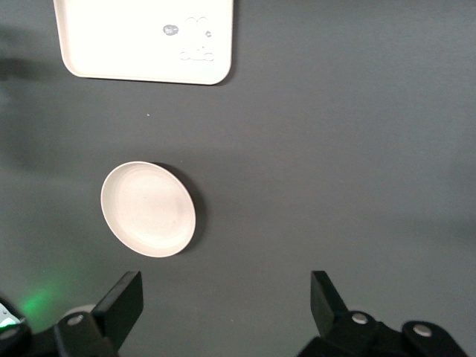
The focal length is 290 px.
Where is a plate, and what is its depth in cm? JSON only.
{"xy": [146, 204], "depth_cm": 56.4}
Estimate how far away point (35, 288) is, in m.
0.730
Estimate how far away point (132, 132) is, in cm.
52.7
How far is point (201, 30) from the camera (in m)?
0.443
